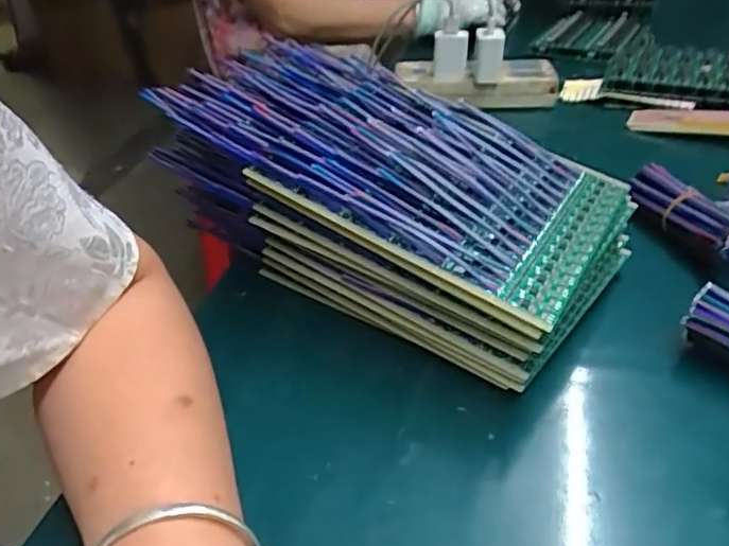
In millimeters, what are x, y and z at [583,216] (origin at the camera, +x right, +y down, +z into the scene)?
(138, -35, 376)

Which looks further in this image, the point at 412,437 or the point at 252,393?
the point at 252,393

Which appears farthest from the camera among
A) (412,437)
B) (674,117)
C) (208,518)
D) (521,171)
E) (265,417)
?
(674,117)

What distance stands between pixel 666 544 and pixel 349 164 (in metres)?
0.256

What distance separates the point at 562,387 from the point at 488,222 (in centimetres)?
10.5

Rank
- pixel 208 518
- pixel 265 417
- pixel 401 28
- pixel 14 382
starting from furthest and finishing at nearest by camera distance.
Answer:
pixel 401 28
pixel 265 417
pixel 14 382
pixel 208 518

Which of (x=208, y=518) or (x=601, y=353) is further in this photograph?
(x=601, y=353)

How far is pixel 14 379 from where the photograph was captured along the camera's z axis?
0.253 m

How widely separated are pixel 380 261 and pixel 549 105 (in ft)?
1.763

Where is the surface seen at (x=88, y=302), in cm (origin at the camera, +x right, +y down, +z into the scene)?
(-12.9, 1.4, 27.2)

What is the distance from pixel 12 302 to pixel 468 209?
0.240m

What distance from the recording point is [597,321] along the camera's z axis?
0.392 m

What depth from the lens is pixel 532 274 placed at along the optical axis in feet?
1.056

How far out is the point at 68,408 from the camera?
0.868ft

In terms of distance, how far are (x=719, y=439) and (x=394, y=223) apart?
212mm

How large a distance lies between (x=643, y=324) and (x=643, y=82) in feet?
1.612

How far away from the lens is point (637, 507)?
284mm

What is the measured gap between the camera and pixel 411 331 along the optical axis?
36.8cm

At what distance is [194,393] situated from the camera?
269mm

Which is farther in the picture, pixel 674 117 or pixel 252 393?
pixel 674 117

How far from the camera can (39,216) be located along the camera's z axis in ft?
0.773

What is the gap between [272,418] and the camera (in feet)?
1.167

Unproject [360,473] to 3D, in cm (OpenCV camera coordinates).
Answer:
(-0.2, 10.4, 30.6)
